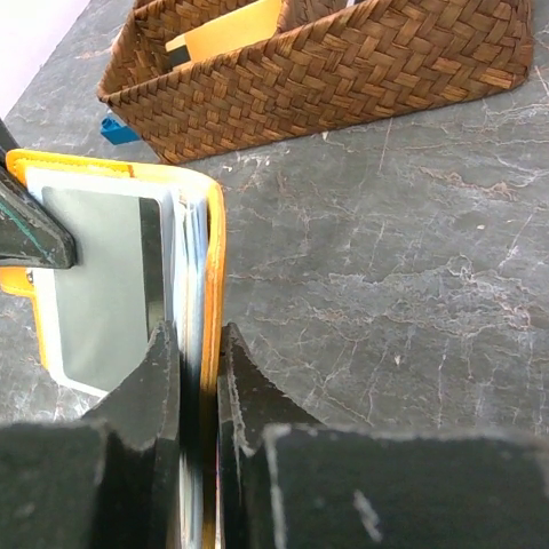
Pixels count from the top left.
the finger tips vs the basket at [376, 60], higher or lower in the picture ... lower
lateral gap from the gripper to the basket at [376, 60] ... 90 millimeters right
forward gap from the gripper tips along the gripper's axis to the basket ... 170 millimeters
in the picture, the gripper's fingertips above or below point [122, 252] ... below
